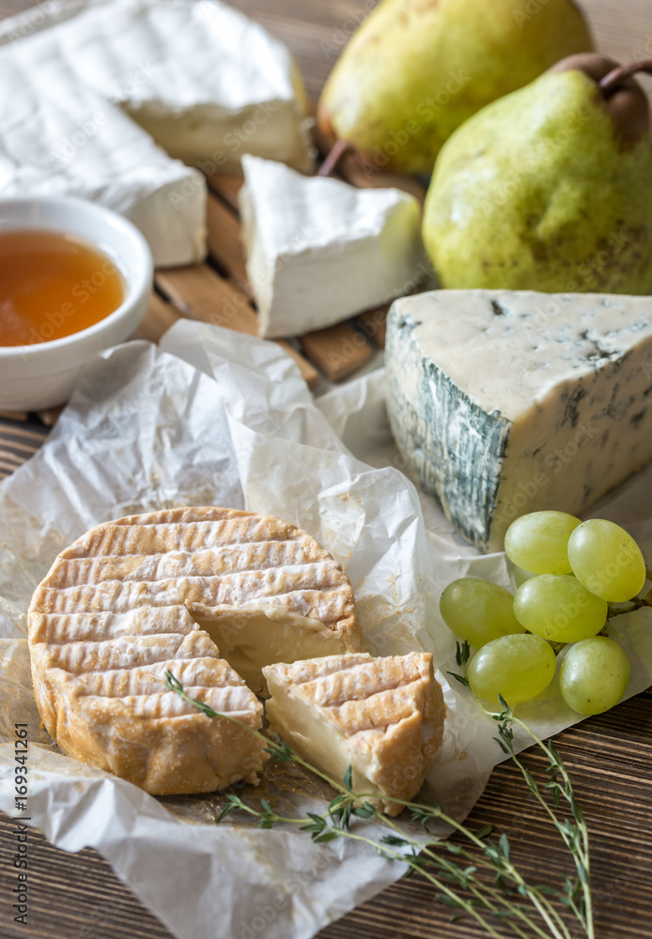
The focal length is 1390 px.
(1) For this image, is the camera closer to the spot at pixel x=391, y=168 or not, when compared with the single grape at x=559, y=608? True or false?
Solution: False
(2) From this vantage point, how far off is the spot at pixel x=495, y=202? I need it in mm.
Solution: It's about 428 mm away.
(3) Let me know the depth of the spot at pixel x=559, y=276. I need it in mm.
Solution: Estimated at 429 mm.
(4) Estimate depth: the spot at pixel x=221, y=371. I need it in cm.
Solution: Maybe 41.2 cm.
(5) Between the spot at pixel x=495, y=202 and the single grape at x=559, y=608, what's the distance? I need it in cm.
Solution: roughly 14.0 cm
